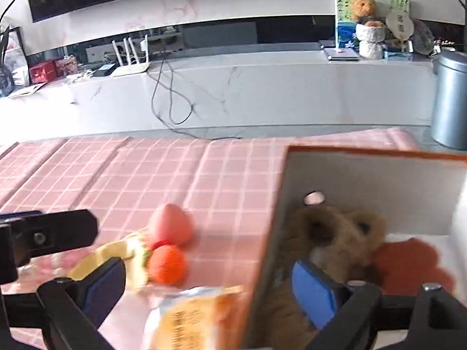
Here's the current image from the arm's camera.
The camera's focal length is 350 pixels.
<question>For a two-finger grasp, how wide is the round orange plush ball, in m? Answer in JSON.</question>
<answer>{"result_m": 0.043}</answer>
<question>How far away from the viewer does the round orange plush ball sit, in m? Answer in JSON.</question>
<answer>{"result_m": 0.353}</answer>
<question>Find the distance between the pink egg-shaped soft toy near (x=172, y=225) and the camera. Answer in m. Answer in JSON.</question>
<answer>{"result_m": 0.400}</answer>
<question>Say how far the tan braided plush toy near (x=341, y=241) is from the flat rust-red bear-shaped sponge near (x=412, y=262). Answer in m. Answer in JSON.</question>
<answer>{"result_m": 0.081}</answer>
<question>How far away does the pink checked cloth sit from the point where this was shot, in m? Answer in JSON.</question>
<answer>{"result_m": 0.592}</answer>
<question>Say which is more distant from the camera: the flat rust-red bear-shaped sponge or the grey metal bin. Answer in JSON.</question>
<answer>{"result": "grey metal bin"}</answer>
